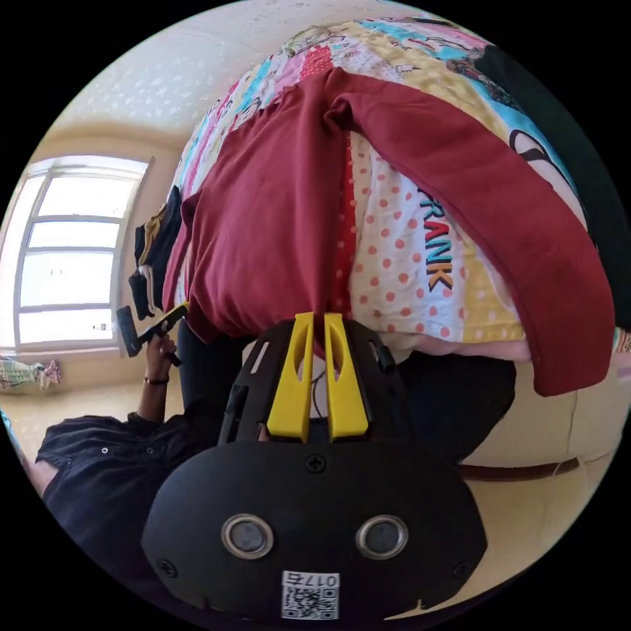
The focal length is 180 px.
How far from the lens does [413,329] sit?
151 mm

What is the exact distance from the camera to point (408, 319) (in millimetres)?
151

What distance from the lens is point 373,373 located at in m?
0.080

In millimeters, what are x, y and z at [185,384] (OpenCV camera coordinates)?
(-386, 180, 442)

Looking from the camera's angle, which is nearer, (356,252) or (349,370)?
(349,370)

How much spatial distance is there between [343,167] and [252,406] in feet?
0.766

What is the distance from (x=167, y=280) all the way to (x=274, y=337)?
0.820 meters

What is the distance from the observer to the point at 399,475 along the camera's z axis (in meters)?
0.039

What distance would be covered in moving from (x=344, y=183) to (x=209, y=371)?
52.2cm

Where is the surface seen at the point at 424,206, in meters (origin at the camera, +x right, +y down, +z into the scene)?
(0.093, -0.100, 0.125)

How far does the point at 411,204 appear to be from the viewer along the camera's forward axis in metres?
0.132

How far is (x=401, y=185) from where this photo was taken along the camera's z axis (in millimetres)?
134

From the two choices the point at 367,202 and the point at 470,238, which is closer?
the point at 470,238

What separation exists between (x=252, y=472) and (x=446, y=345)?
0.167 m

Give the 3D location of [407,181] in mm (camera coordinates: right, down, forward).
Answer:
(85, -132, 129)

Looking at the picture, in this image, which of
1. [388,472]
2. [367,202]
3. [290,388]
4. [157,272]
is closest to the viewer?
[388,472]

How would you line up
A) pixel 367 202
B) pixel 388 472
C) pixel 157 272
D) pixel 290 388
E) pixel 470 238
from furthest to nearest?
pixel 157 272 → pixel 367 202 → pixel 470 238 → pixel 290 388 → pixel 388 472

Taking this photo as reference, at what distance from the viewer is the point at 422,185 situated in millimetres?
115

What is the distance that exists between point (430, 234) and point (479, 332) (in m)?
0.090

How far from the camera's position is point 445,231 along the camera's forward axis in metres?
0.118

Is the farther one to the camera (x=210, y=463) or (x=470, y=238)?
(x=470, y=238)

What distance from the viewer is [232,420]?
0.062 m
